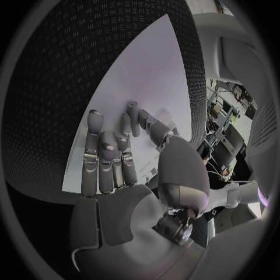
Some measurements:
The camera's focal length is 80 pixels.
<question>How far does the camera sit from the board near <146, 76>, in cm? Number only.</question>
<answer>9.6</answer>
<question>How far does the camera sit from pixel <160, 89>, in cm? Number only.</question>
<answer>11.8</answer>
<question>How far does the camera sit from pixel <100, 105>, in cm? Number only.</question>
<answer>9.4</answer>
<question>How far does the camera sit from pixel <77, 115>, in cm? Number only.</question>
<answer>8.8</answer>
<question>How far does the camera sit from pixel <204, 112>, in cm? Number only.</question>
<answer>26.0</answer>
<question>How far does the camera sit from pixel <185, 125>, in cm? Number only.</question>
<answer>22.6</answer>
